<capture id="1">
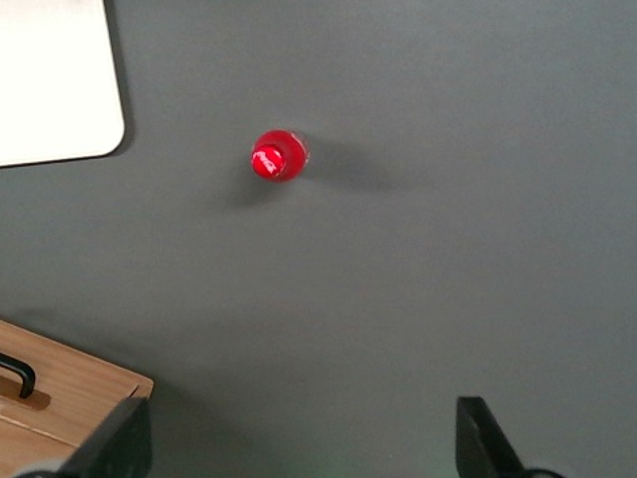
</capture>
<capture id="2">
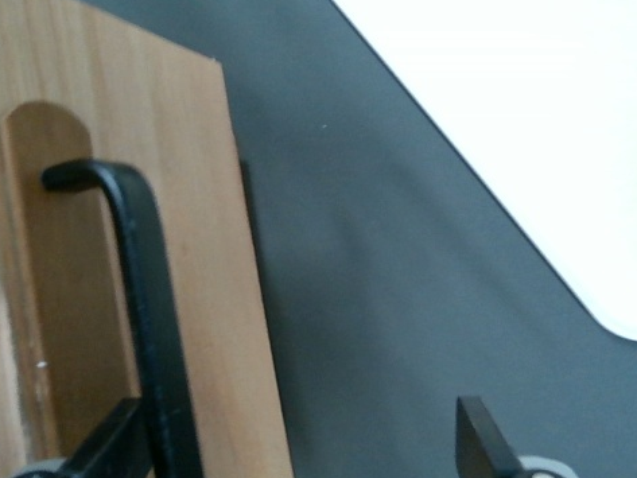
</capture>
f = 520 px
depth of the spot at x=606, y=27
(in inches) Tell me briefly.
13 inches from the camera.
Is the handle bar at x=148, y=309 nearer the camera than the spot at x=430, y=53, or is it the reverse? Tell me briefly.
That would be the handle bar at x=148, y=309.
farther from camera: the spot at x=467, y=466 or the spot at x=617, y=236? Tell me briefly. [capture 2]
The spot at x=617, y=236, by depth.
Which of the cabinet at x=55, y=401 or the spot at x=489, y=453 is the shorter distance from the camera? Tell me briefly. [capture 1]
It's the spot at x=489, y=453.
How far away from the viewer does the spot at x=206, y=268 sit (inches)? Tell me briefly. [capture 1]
Around 26 inches.
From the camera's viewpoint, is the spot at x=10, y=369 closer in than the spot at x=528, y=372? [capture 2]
Yes.
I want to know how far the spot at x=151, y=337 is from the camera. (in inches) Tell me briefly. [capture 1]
26 inches, roughly.
